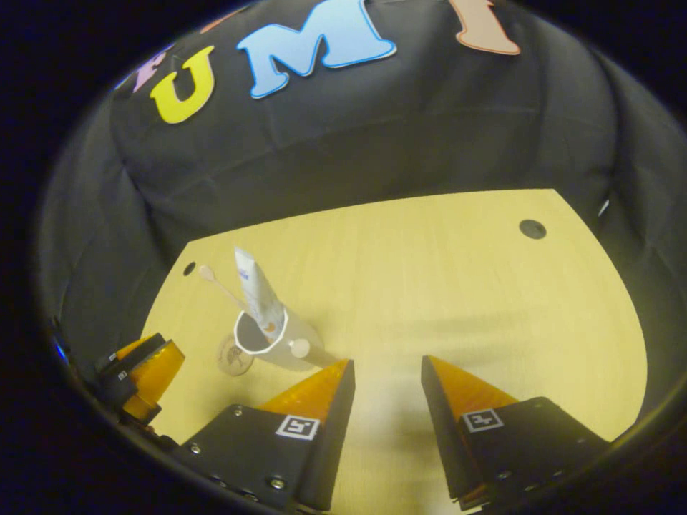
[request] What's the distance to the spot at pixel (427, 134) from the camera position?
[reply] I'd estimate 44.2 cm.
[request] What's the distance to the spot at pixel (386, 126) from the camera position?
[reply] I'd estimate 44.7 cm.
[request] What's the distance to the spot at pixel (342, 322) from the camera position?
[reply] I'd estimate 30.4 cm.
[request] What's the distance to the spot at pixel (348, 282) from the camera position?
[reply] I'd estimate 35.4 cm.
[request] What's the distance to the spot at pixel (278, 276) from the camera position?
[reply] I'd estimate 42.0 cm.
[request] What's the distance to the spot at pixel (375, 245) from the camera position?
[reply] I'd estimate 39.5 cm.
